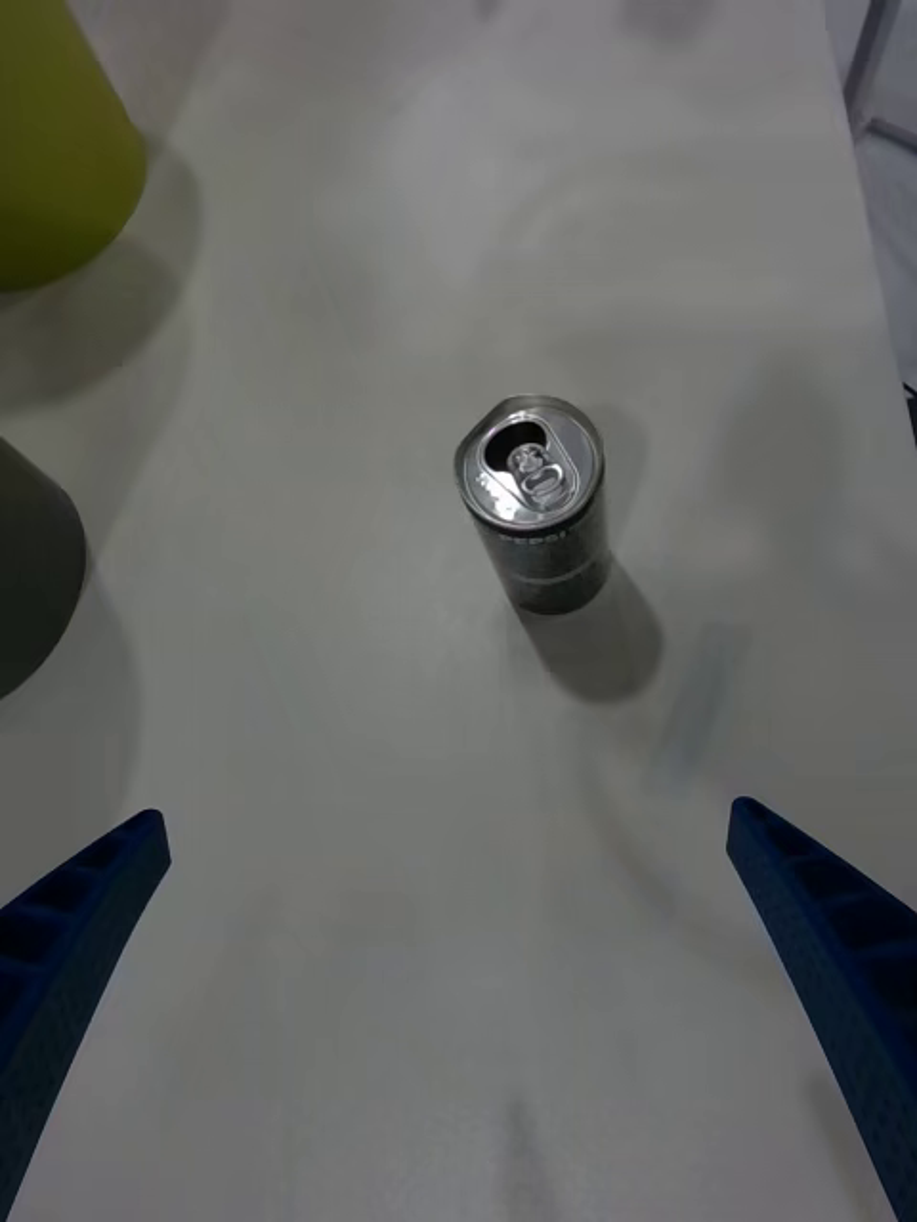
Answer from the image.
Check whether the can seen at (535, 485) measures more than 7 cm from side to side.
no
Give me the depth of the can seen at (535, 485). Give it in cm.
Its depth is about 26.2 cm.
